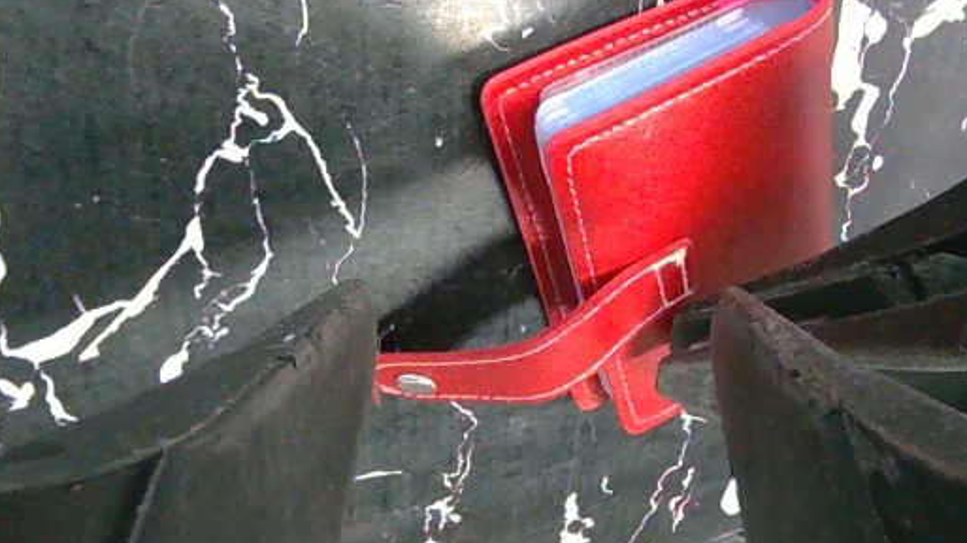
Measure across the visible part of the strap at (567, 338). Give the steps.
Real span ≈ 6.9 cm
Endpoints: (413, 397), (692, 292)
Span in pixels = √((692 - 413)² + (397 - 292)²) = 298 px
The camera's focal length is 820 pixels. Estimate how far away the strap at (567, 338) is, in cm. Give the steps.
Depth = focal length · real span / span in pixels = 820 · 6.9 / 298 = 19.0 cm
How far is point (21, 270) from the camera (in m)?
0.148
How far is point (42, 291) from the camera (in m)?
0.151
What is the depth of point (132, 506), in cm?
6.4
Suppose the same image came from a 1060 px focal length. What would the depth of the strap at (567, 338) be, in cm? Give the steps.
Depth = focal length · real span / span in pixels = 1060 · 6.9 / 298 = 24.5 cm
